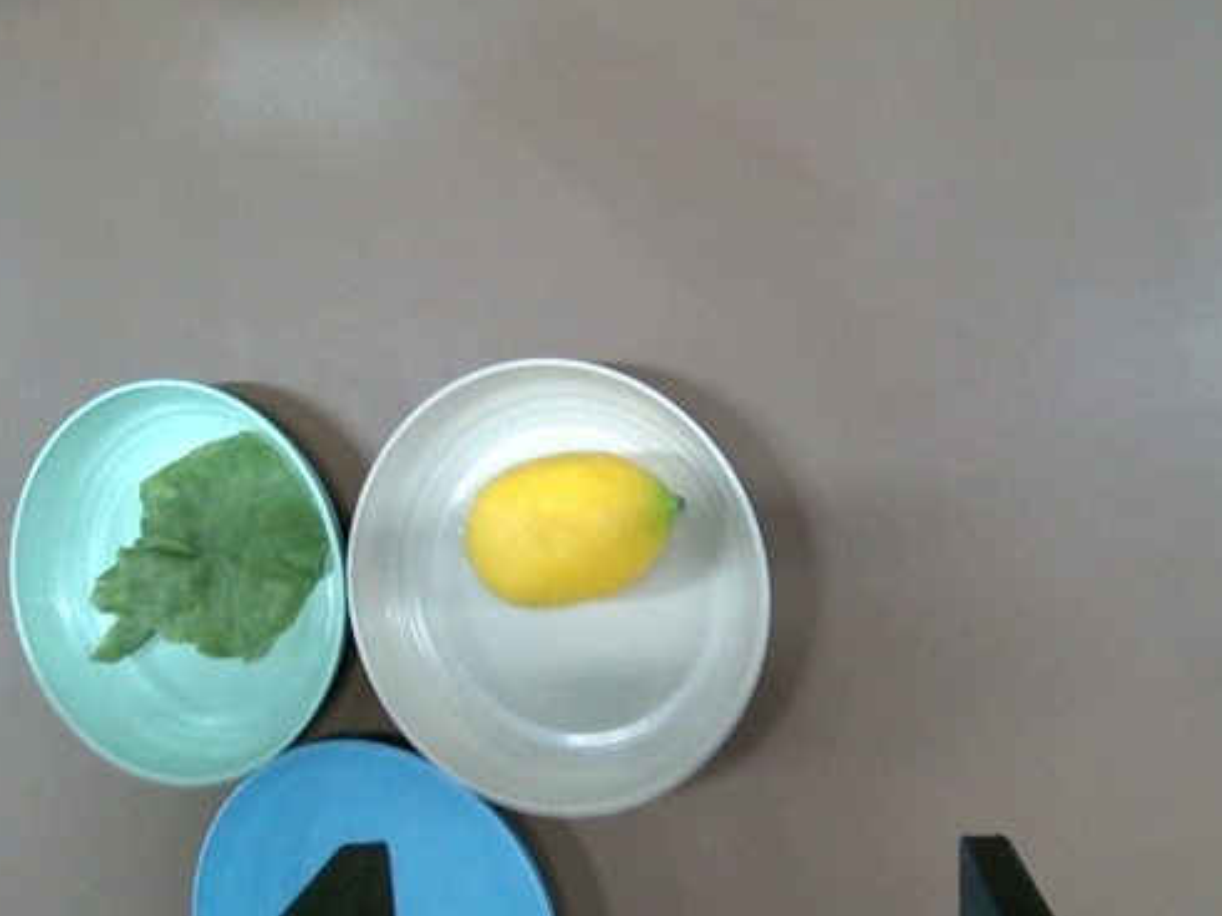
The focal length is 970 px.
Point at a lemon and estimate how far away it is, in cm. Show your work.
Pixel: (568, 528)
Edge pixels: (464, 549), (683, 505)
Apparent size = √((683 - 464)² + (549 - 505)²) = 223 px
Real size ≈ 9.2 cm
Depth = focal length · real size / apparent size = 970 · 9.2 / 223 = 40.0 cm
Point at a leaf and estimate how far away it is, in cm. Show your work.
Pixel: (225, 561)
Edge pixels: (208, 444), (211, 656)
Apparent size = √((211 - 208)² + (656 - 444)²) = 212 px
Real size ≈ 10.6 cm
Depth = focal length · real size / apparent size = 970 · 10.6 / 212 = 48.5 cm
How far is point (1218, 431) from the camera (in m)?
0.369
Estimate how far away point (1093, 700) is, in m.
0.391
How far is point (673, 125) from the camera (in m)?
0.412
